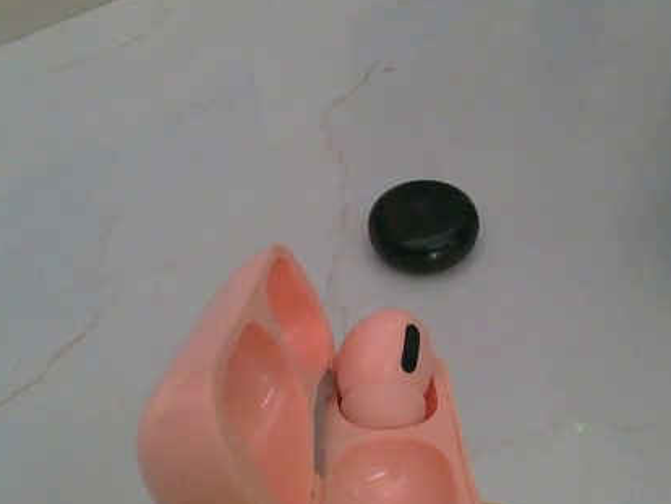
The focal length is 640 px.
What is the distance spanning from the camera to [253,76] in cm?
41.2

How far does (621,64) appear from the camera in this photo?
382 millimetres

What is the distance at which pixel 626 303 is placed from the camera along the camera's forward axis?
25.5 centimetres

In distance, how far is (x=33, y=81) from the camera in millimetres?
434

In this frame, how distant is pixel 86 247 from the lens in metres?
0.32

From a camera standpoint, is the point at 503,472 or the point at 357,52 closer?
the point at 503,472

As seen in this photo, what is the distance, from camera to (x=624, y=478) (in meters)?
0.20

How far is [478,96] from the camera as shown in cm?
37.2

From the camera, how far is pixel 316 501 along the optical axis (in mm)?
69

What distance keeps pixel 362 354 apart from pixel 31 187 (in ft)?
1.03

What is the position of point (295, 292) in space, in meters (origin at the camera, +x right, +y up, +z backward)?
(-0.006, -0.007, -0.105)

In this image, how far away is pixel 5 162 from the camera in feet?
1.23

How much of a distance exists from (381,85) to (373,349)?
1.051 feet

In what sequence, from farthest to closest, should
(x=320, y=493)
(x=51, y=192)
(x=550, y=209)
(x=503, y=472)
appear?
(x=51, y=192), (x=550, y=209), (x=503, y=472), (x=320, y=493)

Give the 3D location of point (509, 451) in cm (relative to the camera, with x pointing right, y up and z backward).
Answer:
(6.2, -7.0, -21.6)

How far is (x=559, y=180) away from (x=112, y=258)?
8.67 inches

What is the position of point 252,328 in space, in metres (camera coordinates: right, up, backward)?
(-0.010, -0.009, -0.079)

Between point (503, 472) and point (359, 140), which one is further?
point (359, 140)

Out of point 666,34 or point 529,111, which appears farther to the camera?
point 666,34

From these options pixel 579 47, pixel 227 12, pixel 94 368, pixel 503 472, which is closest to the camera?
pixel 503 472

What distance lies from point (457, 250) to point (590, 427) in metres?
0.09

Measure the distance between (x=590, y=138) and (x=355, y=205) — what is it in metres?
0.13

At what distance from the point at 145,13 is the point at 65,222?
8.72 inches
